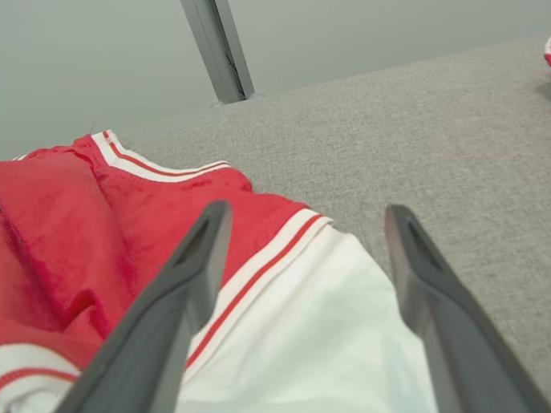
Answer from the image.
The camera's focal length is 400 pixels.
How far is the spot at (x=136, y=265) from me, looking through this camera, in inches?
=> 7.4 inches.
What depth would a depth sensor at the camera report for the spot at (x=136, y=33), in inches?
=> 23.0 inches.
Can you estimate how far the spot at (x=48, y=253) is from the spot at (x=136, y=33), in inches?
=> 19.8 inches.
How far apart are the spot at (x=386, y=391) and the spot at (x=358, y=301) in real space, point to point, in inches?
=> 1.2 inches.
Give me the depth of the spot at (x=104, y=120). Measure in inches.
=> 26.5 inches.
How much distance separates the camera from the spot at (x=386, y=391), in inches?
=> 4.8 inches.
